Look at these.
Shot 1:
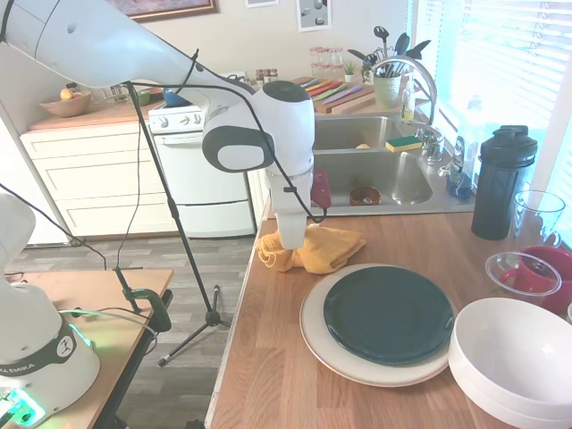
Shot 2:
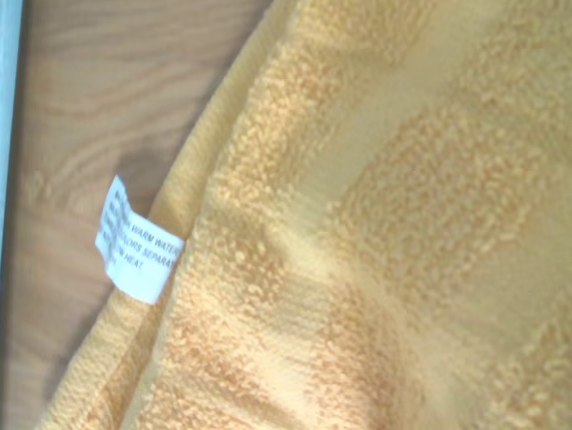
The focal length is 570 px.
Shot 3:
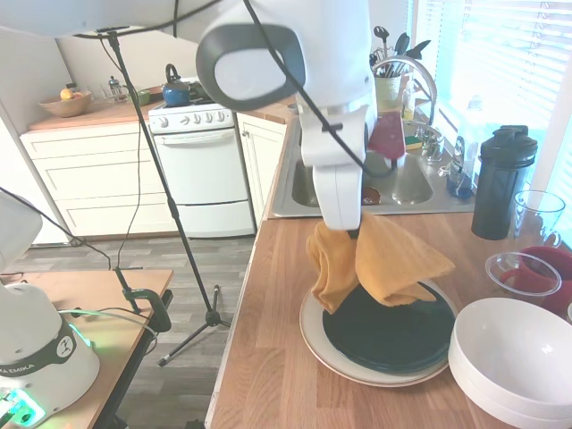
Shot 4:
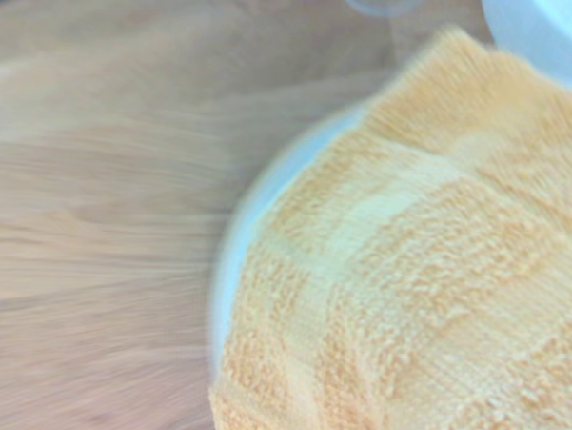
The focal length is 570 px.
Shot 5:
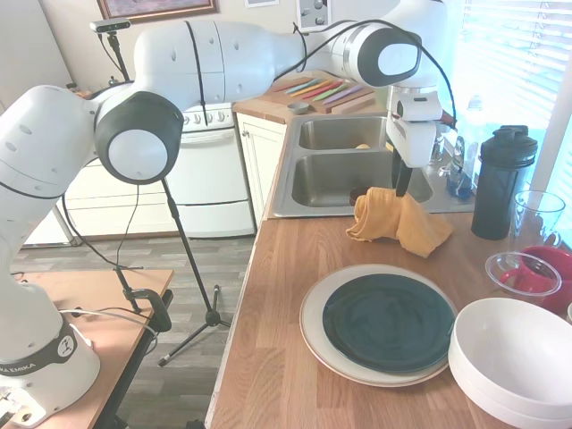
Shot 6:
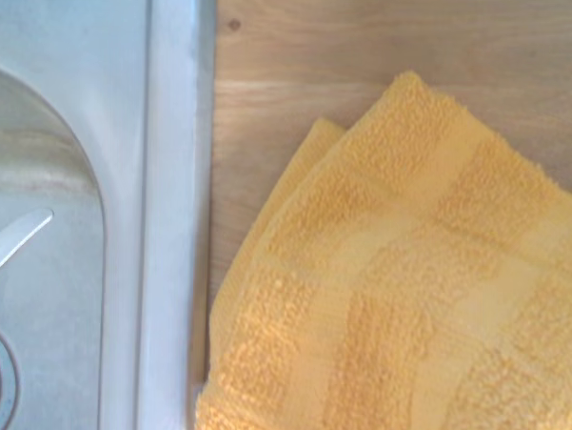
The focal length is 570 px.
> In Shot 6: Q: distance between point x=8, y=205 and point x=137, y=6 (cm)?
roughly 24.7 cm
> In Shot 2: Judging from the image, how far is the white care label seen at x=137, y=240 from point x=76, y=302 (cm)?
roughly 3.9 cm
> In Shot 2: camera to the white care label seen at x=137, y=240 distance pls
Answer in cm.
roughly 16.8 cm
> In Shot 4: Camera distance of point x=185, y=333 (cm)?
roughly 33.6 cm
